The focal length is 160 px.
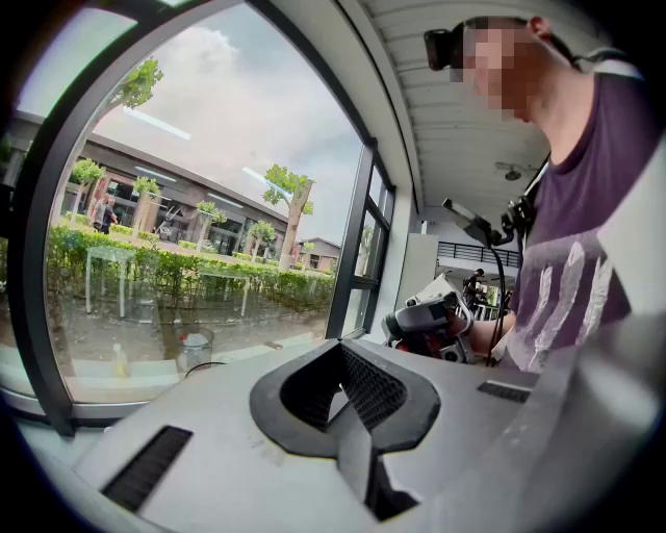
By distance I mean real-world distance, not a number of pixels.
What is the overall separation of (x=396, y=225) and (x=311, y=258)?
4.346ft

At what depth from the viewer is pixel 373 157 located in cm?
120.0

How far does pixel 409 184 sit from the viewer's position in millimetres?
1830

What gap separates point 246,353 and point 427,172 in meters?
2.607

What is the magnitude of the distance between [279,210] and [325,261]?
47.6cm

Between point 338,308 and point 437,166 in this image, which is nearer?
point 338,308

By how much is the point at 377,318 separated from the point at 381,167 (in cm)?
176.6

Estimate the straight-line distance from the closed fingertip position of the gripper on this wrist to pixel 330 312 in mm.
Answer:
1129

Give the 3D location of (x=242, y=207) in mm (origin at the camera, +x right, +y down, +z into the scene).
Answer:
(-436, -272, 658)

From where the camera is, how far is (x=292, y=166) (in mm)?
809

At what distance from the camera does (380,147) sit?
1.331 metres

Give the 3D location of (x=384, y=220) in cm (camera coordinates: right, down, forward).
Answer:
(55.6, -50.8, 169.3)

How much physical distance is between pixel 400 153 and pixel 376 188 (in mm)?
461

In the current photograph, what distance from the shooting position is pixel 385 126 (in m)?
1.075

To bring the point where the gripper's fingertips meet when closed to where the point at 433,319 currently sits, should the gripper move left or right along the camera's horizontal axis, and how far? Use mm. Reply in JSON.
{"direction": "right", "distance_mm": 112}

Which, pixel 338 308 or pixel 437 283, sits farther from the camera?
pixel 338 308

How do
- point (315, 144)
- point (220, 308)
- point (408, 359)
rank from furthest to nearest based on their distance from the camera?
point (315, 144)
point (220, 308)
point (408, 359)

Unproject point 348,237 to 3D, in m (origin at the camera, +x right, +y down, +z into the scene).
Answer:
(0.100, -0.211, 1.200)

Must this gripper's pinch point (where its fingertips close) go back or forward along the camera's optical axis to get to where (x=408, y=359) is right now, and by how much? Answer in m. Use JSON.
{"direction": "back", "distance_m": 0.036}

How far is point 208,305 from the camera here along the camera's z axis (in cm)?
58.7

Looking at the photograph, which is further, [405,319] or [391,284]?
[391,284]

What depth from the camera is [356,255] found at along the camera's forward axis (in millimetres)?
1189

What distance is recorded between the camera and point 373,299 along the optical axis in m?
1.859

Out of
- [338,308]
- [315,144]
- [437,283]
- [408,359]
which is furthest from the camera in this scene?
[338,308]

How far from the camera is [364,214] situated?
47.08 inches

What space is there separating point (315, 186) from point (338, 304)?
853 mm

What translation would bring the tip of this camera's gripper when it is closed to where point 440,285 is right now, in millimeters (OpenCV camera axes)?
(168, -19, 123)
